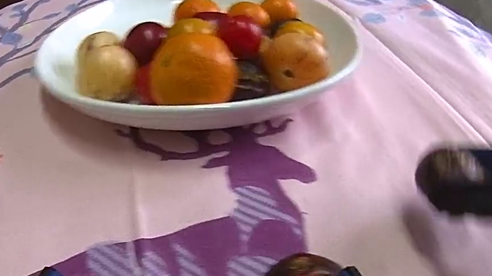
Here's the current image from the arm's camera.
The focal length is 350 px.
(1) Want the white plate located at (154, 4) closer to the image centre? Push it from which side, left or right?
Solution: Left
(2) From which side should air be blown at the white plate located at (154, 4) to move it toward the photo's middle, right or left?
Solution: Left
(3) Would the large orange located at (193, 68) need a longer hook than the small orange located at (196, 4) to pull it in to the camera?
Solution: No
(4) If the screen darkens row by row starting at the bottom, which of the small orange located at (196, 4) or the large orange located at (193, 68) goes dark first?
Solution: The large orange
